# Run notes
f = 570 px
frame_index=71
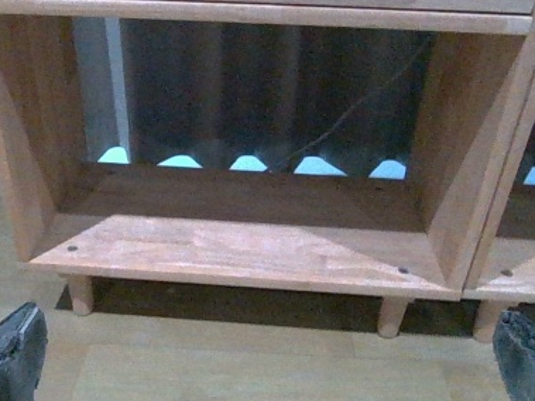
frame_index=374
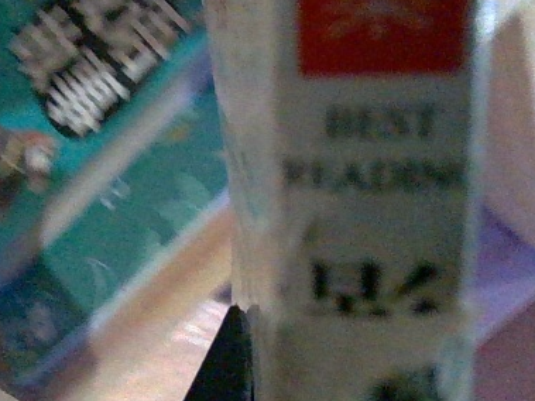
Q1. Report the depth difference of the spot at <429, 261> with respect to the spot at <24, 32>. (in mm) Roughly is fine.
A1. Depth difference is -241 mm.

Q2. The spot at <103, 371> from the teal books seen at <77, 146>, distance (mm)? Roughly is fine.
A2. About 118 mm, straight-line.

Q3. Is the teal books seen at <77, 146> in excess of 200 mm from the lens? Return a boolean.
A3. True

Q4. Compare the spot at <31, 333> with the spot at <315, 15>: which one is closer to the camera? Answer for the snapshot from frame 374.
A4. That would be the spot at <315, 15>.

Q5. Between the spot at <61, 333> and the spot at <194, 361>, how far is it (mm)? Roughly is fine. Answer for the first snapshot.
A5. They're about 200 mm apart.

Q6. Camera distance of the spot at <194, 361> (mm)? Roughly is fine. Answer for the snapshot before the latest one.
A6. I'd estimate 772 mm.

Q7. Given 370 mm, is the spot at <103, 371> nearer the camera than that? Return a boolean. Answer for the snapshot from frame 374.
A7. True

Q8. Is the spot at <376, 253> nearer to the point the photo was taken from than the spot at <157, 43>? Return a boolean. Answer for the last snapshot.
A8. True

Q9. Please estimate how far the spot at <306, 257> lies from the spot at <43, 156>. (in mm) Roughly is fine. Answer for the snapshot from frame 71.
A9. It comes to 393 mm.

